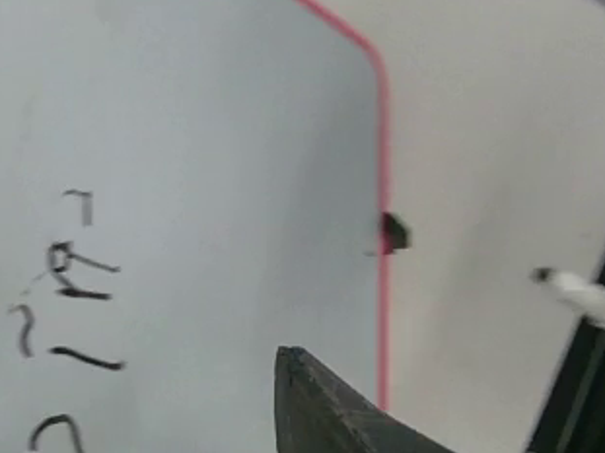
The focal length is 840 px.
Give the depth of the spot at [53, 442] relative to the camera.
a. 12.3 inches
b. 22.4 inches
a.
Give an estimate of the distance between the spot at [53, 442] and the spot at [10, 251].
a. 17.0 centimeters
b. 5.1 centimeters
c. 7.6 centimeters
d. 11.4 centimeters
c.
